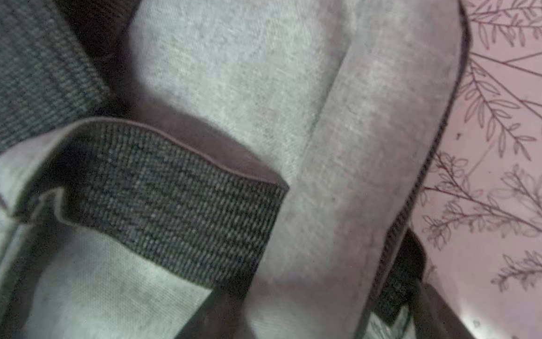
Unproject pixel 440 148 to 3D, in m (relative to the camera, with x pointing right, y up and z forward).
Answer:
(0.061, 0.007, 0.104)

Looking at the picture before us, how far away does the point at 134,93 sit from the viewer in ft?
0.319

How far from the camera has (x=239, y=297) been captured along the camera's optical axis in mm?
101

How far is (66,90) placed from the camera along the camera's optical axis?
0.086 m

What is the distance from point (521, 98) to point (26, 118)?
143mm

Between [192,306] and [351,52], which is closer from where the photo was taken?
[351,52]

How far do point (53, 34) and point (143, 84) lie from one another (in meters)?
0.022

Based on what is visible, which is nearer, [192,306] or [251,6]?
[251,6]

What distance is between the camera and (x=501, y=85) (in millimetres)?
93

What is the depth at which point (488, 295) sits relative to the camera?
0.097m

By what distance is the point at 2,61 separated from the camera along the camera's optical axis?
0.087 metres

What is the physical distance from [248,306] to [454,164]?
80mm

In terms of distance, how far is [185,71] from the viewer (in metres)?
0.093

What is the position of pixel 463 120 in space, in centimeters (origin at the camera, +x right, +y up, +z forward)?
(6.8, 1.6, 10.0)

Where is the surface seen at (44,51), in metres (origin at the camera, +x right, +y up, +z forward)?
(-0.055, 0.028, 0.085)

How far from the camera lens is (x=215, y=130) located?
0.095 m

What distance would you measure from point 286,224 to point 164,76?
2.11 inches

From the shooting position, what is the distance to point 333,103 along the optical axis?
0.086 metres

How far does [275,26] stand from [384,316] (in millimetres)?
87
